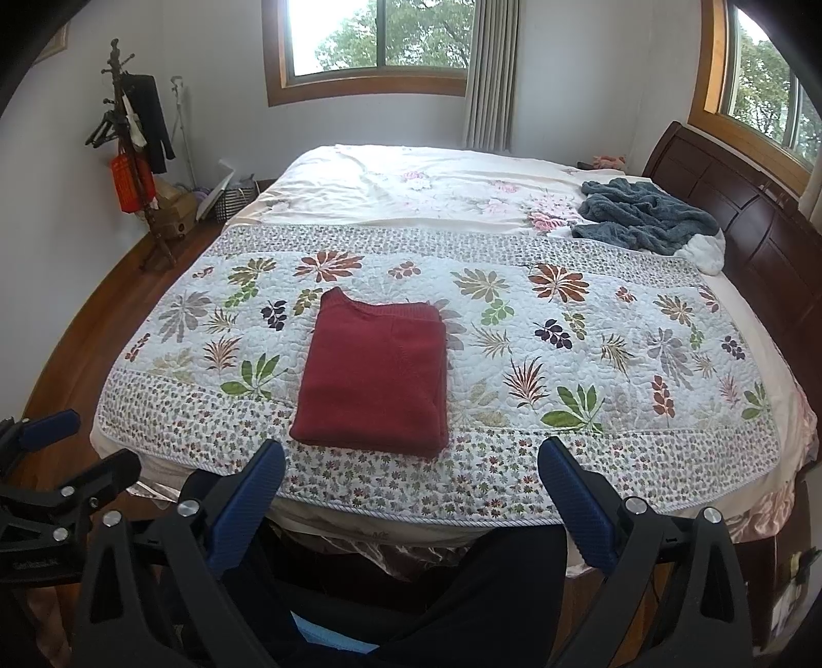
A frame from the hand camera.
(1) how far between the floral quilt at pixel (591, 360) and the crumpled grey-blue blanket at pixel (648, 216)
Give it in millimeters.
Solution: ~836 mm
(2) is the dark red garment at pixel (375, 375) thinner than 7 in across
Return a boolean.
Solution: false
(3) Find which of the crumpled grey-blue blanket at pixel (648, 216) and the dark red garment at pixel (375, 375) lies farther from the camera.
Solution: the crumpled grey-blue blanket
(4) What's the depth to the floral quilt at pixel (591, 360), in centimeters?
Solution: ~56.0 cm
